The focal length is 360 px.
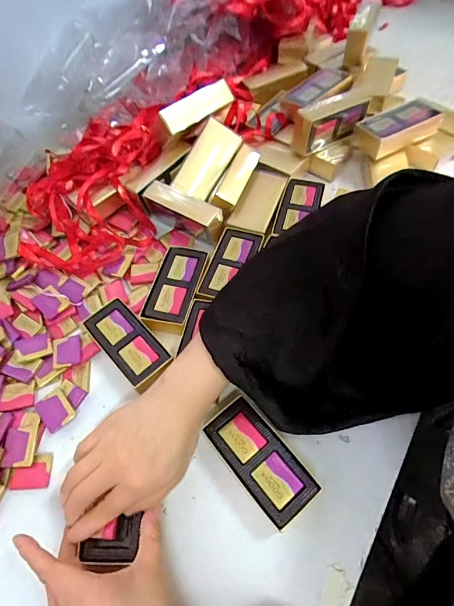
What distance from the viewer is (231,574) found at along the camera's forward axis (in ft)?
1.057

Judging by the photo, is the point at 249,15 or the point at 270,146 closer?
the point at 270,146

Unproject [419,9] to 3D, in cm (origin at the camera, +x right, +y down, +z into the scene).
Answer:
(45.8, -70.0, 89.3)

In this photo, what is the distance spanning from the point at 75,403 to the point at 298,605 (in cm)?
28.8

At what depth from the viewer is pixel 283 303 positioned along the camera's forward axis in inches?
13.58

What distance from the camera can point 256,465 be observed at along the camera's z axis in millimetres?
340

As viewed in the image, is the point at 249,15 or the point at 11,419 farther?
the point at 249,15

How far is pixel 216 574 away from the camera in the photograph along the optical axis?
0.322 meters

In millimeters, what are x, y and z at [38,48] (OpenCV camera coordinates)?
(-376, -505, 721)

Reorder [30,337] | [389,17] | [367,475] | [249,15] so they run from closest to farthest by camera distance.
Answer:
[367,475]
[30,337]
[249,15]
[389,17]

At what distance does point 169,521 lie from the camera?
34.6 centimetres

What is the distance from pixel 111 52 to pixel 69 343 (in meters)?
0.564

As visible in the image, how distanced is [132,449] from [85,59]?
26.75 inches

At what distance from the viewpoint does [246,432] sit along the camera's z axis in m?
0.358

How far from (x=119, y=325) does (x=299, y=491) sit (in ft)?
0.856

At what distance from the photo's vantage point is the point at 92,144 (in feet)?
1.800

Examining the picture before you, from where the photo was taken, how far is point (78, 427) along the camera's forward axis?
0.396 meters

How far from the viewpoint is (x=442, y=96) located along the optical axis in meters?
0.751

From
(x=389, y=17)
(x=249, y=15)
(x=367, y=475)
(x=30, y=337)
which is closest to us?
(x=367, y=475)

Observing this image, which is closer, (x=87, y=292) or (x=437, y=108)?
(x=87, y=292)

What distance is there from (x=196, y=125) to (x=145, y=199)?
0.434 ft

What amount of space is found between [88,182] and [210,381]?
0.384 m

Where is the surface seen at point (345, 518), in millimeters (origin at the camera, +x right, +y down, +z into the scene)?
(110, 202, 341)
